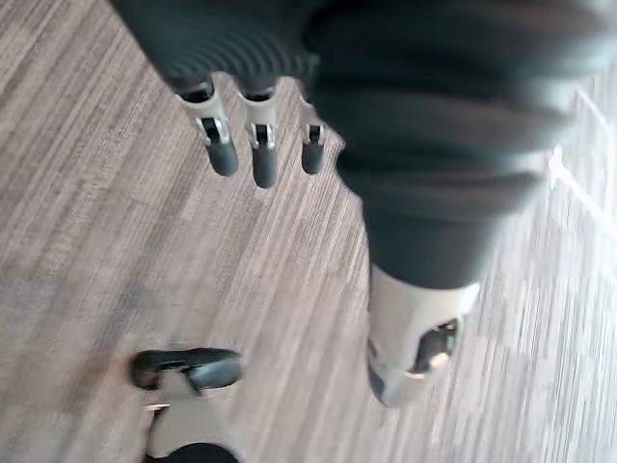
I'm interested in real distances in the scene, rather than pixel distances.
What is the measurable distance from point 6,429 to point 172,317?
275mm

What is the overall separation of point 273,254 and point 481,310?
75.4 centimetres

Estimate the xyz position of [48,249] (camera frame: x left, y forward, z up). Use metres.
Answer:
(0.425, 0.465, -0.018)

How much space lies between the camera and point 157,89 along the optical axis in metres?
0.546

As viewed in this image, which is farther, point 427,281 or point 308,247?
point 308,247

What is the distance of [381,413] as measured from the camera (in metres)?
0.790

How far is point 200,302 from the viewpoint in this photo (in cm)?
57.4

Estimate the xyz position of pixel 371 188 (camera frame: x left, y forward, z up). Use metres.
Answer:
(-0.012, 0.062, 0.011)

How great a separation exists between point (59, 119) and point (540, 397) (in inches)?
64.34

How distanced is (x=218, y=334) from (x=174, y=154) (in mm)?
360

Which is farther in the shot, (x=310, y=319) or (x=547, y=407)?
(x=547, y=407)

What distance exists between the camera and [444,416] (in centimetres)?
89.4

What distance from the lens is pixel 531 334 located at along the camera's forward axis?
1104mm

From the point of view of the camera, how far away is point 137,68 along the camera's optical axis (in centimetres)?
53.2

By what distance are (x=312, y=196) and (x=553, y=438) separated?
54.25 inches

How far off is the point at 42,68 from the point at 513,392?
1514mm

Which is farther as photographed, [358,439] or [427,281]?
[358,439]

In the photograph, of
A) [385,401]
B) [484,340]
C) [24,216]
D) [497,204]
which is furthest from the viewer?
[484,340]

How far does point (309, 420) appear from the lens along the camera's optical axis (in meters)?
0.690

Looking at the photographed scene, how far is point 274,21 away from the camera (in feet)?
0.201

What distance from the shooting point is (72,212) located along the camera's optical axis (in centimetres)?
48.1

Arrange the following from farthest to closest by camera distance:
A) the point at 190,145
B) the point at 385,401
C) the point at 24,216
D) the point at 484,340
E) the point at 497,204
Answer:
the point at 484,340
the point at 190,145
the point at 24,216
the point at 385,401
the point at 497,204

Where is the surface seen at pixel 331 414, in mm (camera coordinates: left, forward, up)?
(-36, 717, -431)
